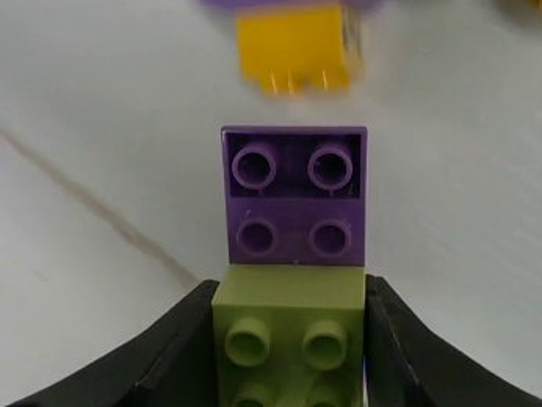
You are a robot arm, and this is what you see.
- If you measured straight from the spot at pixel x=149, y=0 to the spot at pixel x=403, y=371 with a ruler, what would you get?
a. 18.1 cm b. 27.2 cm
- a.
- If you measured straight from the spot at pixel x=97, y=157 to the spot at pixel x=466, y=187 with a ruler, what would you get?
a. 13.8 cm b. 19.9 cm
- a.
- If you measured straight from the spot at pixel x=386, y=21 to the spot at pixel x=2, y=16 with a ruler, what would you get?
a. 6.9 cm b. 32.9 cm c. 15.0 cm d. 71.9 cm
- c.
